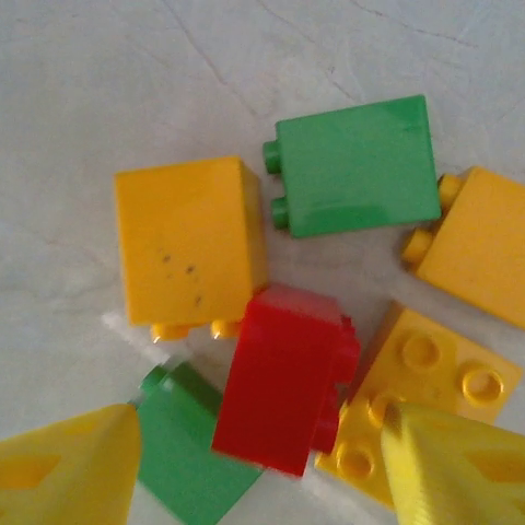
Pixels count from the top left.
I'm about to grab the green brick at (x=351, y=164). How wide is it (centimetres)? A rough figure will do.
4 centimetres

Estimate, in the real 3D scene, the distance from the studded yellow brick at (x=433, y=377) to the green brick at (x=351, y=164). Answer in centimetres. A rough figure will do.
6 centimetres

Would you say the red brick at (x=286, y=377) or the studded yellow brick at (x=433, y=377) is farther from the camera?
The studded yellow brick

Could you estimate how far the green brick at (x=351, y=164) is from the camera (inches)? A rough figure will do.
4 inches

